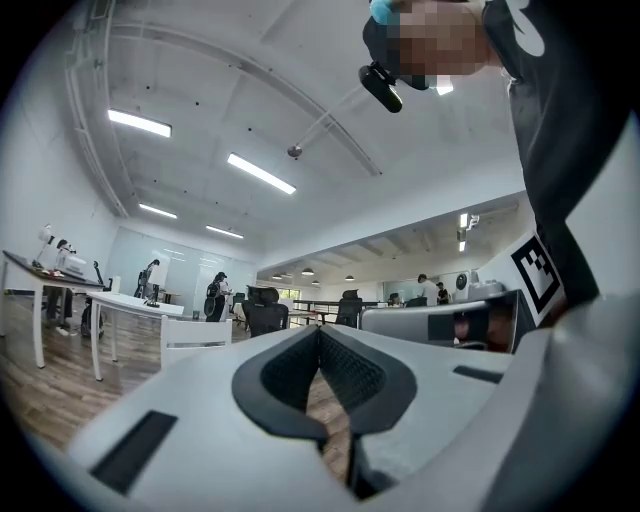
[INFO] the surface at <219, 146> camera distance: 88.6 in
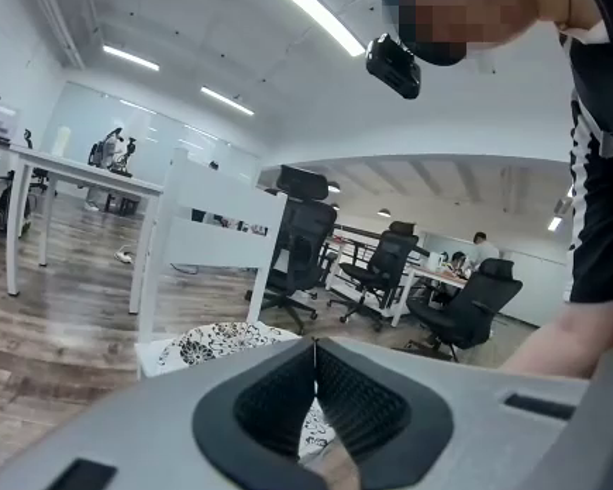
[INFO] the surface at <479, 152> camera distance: 71.5 in
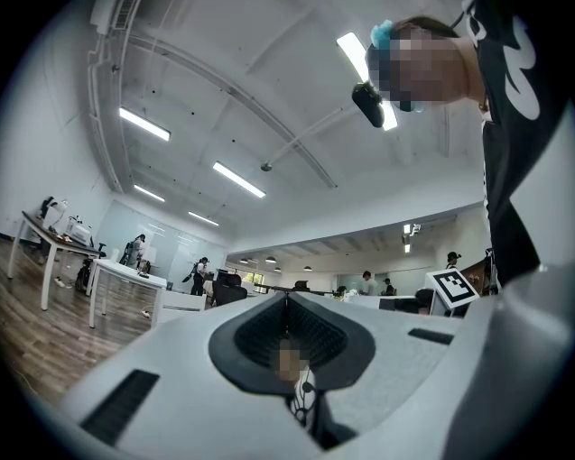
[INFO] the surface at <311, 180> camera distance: 128.9 in
